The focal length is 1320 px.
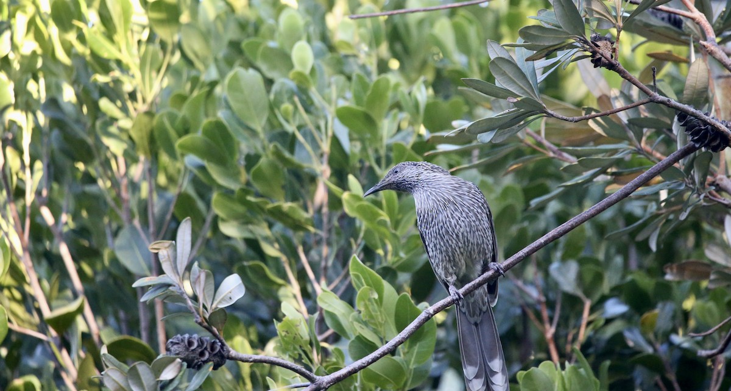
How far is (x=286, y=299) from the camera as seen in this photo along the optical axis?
263 inches

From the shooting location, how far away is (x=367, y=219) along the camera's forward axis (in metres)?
6.14

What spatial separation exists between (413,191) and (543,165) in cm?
93

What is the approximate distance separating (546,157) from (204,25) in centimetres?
274

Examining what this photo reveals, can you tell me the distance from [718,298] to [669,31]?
4.81ft

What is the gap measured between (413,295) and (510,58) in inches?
118

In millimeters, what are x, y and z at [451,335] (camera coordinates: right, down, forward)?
(500, 814, 7727)

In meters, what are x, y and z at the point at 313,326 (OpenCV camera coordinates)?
(-0.21, 0.53, 5.36)

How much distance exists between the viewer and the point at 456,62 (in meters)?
8.21

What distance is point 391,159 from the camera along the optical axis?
24.6 ft

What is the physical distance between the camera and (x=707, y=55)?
5.98m

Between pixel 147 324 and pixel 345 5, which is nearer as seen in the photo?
pixel 147 324

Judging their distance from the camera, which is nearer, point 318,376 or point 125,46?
point 318,376

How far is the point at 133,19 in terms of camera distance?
796 cm

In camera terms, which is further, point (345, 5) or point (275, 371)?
point (345, 5)

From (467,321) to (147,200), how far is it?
188cm

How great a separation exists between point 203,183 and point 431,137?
193cm

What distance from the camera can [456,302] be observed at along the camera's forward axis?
20.9 feet

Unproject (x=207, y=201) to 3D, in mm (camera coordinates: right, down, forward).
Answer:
(-934, 36, 7824)

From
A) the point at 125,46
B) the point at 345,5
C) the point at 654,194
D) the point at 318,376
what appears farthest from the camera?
the point at 345,5

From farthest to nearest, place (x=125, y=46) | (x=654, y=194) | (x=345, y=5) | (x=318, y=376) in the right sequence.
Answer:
(x=345, y=5) > (x=125, y=46) > (x=654, y=194) > (x=318, y=376)

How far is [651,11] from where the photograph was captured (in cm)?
621

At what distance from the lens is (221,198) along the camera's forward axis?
21.5 feet
